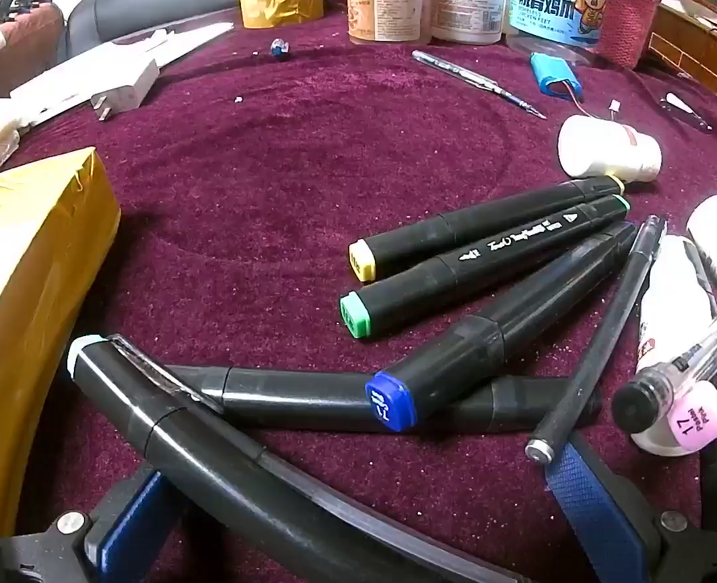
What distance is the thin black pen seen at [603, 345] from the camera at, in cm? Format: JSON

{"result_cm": 11.0}

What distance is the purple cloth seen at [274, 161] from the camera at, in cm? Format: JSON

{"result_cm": 20.2}

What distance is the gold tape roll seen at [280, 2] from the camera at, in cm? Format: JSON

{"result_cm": 38.8}

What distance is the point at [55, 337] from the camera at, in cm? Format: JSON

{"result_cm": 12.2}

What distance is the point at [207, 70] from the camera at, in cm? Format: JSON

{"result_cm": 31.1}

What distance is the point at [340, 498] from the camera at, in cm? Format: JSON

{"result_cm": 8.4}

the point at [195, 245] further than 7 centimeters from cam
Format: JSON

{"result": true}

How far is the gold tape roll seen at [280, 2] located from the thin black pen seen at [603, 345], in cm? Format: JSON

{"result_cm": 48.5}

